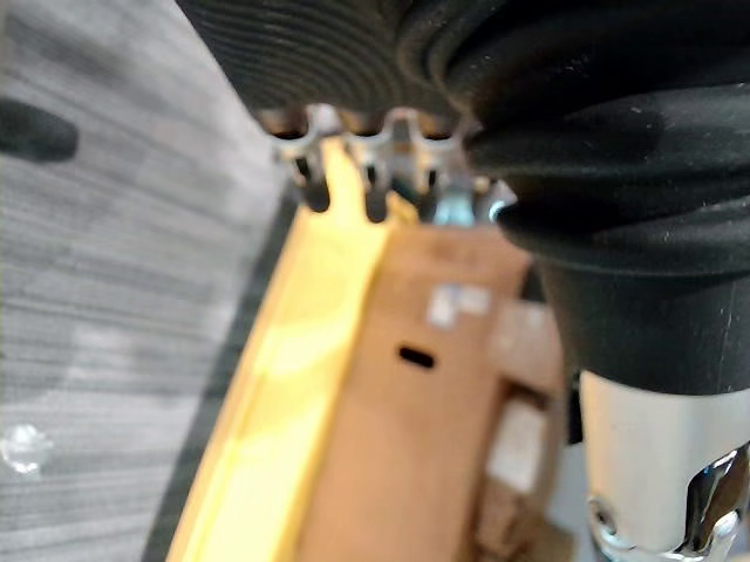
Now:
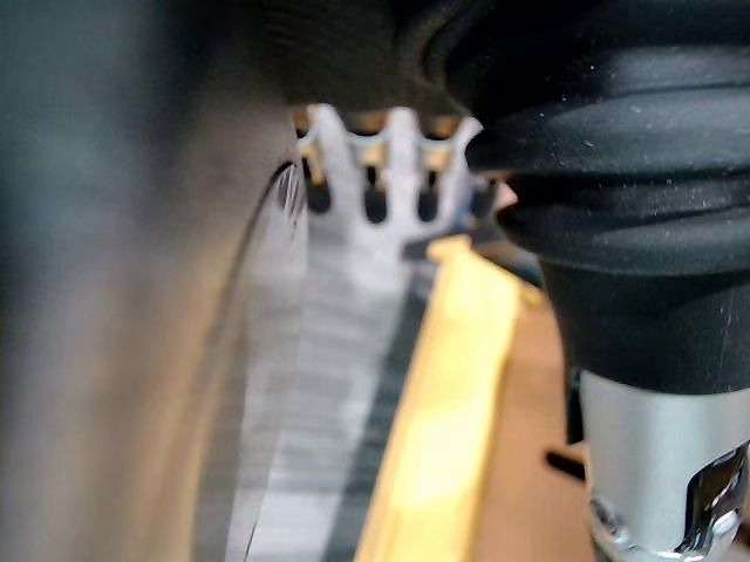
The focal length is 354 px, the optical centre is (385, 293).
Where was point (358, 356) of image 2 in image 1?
[227, 262]
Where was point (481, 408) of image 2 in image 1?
[347, 312]
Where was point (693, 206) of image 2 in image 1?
moved
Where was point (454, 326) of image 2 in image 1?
[325, 231]
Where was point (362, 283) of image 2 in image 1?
[233, 183]
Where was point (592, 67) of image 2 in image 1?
on the gripper
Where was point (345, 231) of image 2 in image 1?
[211, 118]
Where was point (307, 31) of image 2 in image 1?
on the gripper
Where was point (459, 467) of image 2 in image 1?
[323, 364]
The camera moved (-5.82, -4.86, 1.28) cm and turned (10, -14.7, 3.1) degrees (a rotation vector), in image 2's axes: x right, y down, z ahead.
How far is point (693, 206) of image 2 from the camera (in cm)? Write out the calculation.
Match in image 1: it moved, so can't triangulate
Estimated depth ≈ 4.5 cm
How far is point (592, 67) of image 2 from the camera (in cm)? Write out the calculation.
Match in image 1: it moves with the camera, so can't triangulate
Estimated depth ≈ 4.7 cm
